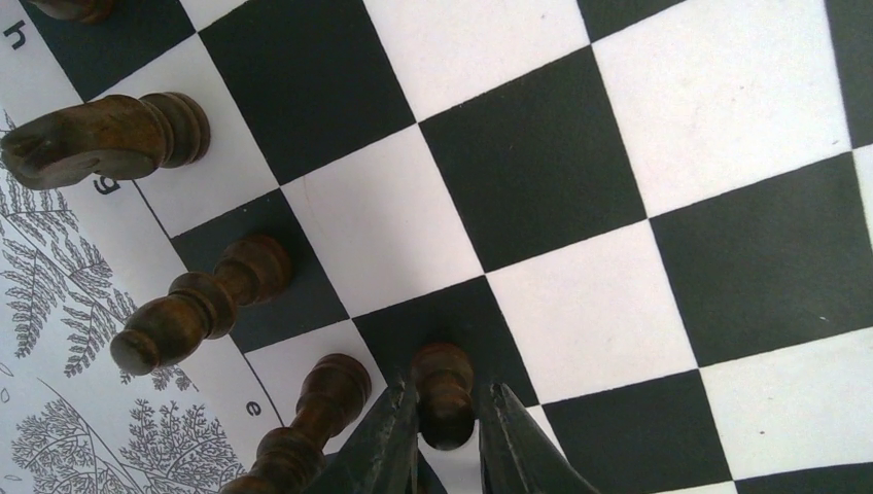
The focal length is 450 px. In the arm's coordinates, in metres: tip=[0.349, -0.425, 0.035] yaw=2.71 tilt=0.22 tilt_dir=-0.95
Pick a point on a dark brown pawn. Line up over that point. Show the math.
Dark brown pawn: at (442, 373)
Going straight down, the gripper lands at: (446, 406)
Offset right in the picture ~ -0.002 m
Offset up in the picture ~ 0.004 m
Picture right, in the arm's axes = (cos(yaw), sin(yaw)) = (cos(2.71), sin(2.71)) = (-0.908, 0.418)
Picture up, in the arm's axes = (-sin(yaw), cos(yaw)) = (-0.418, -0.908)
Move = offset right * picture right + offset up * picture up = -0.002 * (-0.908, 0.418) + 0.004 * (-0.418, -0.908) = (0.000, -0.004) m
New position = tip + move = (0.349, -0.425) + (0.000, -0.004) = (0.349, -0.429) m
Length of the move = sqrt(0.000**2 + (-0.004)**2) = 0.004 m
Lined up already (within 0.02 m)? 0.004 < 0.02, so yes
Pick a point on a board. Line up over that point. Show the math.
Board: at (638, 82)
Going straight down, the gripper lands at: (446, 406)
Offset right in the picture ~ 0.035 m
Offset up in the picture ~ 0.065 m
Picture right, in the arm's axes = (cos(yaw), sin(yaw)) = (cos(2.71), sin(2.71)) = (-0.908, 0.418)
Picture up, in the arm's axes = (-sin(yaw), cos(yaw)) = (-0.418, -0.908)
Move = offset right * picture right + offset up * picture up = 0.035 * (-0.908, 0.418) + 0.065 * (-0.418, -0.908) = (-0.059, -0.044) m
New position = tip + move = (0.349, -0.425) + (-0.059, -0.044) = (0.290, -0.469) m
Length of the move = sqrt((-0.059)**2 + (-0.044)**2) = 0.074 m
Lined up already (within 0.02 m)? 0.074 >= 0.02, so no
